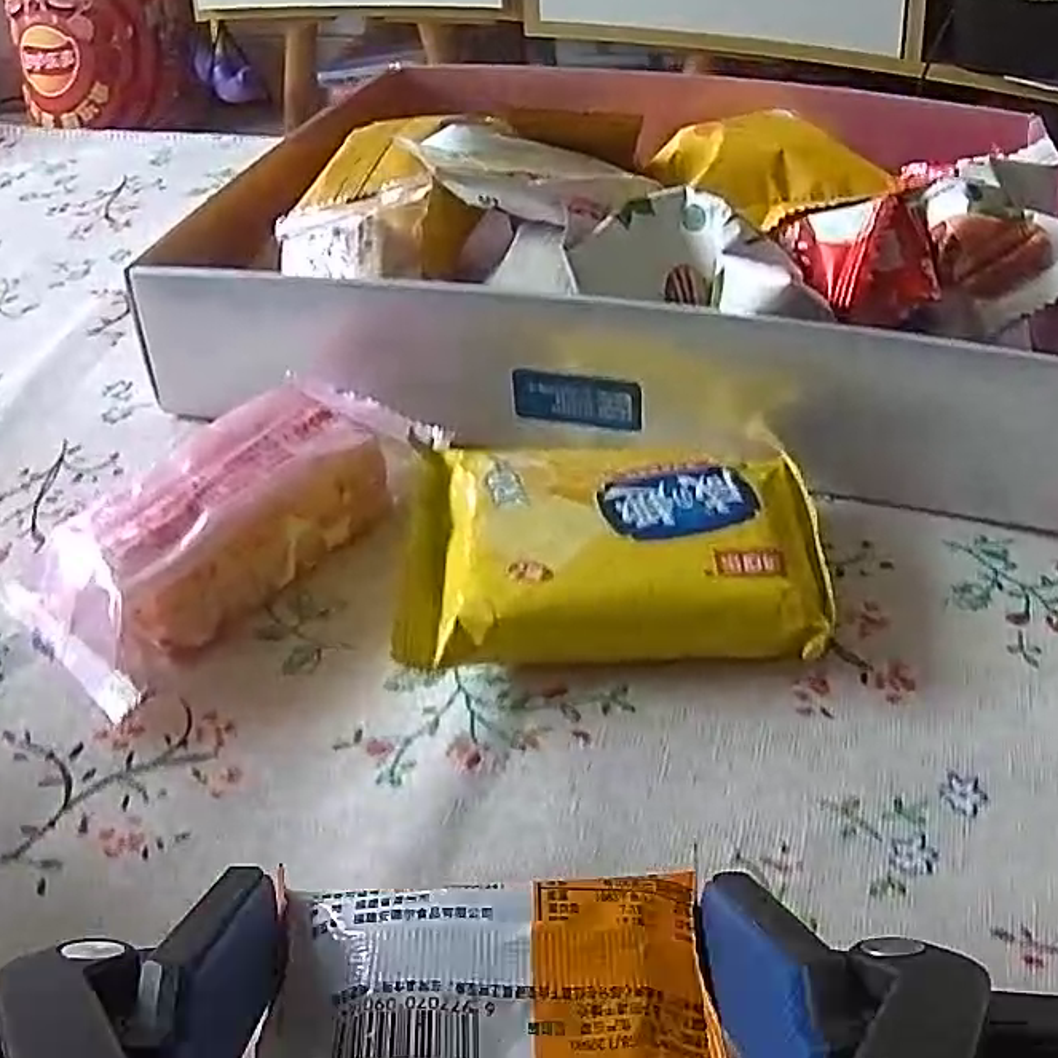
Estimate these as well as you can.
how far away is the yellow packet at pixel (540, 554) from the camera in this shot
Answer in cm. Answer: Somewhere near 23.2 centimeters.
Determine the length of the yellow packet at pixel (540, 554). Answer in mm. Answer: Looks like 86 millimeters.
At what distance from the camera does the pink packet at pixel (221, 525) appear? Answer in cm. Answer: Its depth is about 24.8 centimeters.
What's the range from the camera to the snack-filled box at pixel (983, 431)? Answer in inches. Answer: 10.0 inches.
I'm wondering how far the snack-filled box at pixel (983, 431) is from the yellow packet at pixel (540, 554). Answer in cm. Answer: Just about 10.9 centimeters.
